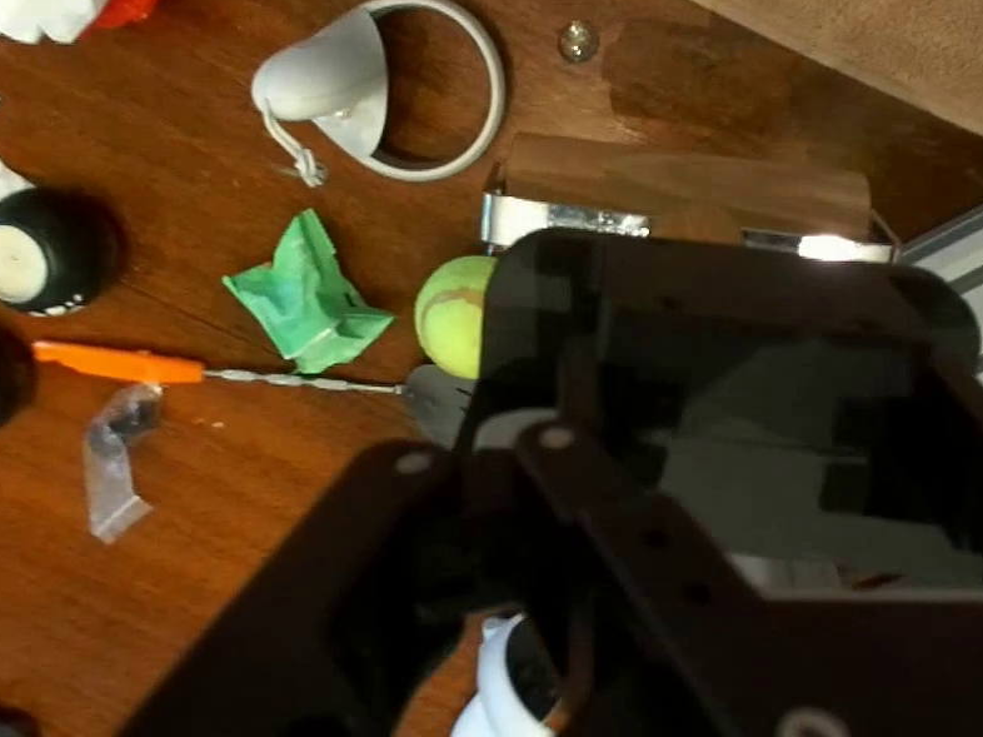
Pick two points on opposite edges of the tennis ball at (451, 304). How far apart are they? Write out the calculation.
Actual span ≈ 5.6 cm
Edges: (441, 368), (459, 257)
Apparent span = √((459 - 441)² + (368 - 257)²) = 112 px
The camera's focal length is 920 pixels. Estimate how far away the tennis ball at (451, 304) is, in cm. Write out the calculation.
Distance = focal length × actual span / apparent span = 920 × 5.6 / 112 = 46.0 cm
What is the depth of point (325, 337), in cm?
47.2
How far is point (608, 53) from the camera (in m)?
0.464
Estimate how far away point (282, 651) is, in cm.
8.5
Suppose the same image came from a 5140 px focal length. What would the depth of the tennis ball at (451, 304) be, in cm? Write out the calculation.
Distance = focal length × actual span / apparent span = 5140 × 5.6 / 112 = 257.0 cm
